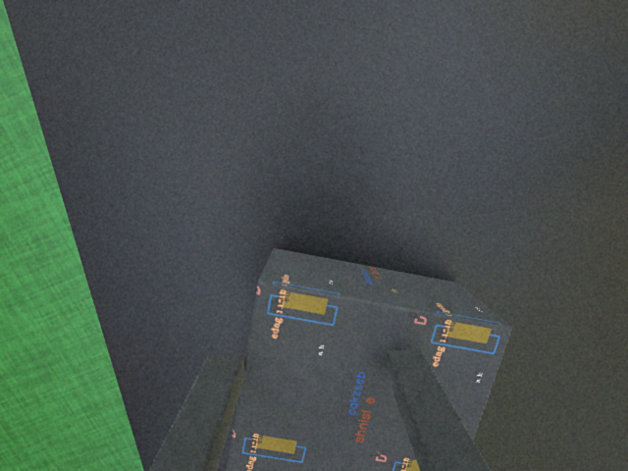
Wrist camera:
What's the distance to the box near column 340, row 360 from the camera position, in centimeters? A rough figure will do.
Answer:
11cm.
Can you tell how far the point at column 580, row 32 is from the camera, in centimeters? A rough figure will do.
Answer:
Somewhere near 13cm.
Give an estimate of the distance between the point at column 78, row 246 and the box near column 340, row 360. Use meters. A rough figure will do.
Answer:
It comes to 0.13m.
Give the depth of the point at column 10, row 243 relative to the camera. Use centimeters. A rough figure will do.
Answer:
It's roughly 15cm from the lens.
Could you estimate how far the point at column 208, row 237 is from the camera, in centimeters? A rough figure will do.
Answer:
Estimated at 15cm.
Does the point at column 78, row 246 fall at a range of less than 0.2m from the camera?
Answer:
yes
